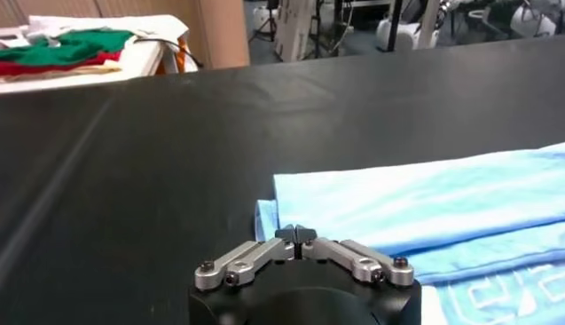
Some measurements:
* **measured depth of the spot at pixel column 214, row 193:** 30 cm.
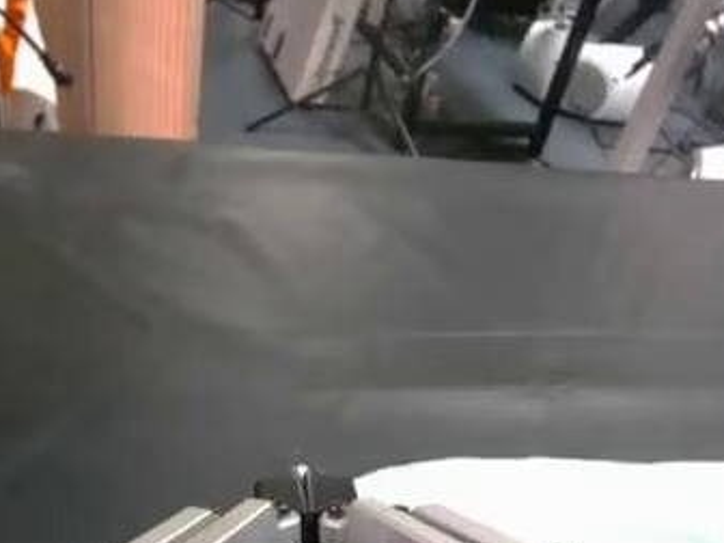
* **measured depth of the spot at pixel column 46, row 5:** 152 cm.
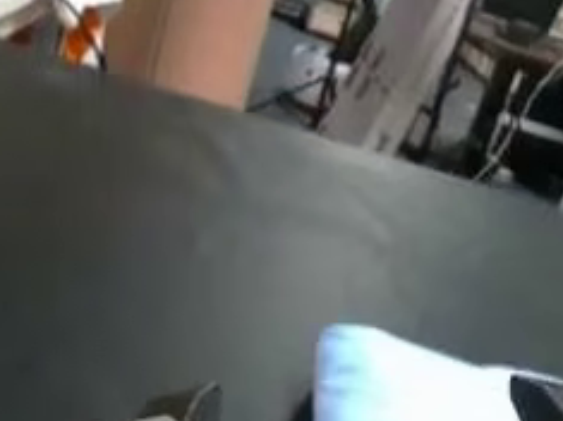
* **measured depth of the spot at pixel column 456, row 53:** 227 cm.
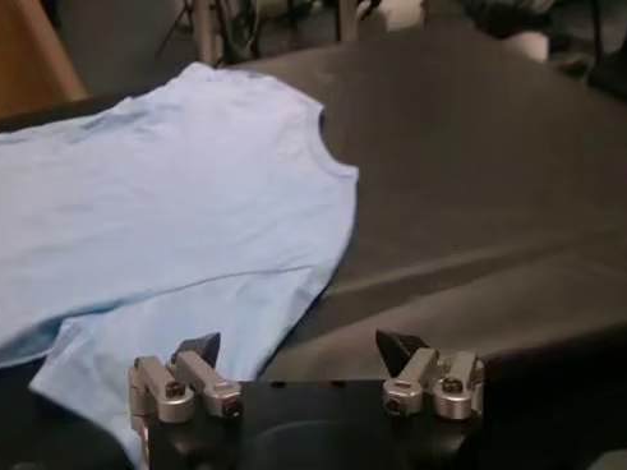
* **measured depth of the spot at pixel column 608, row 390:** 29 cm.
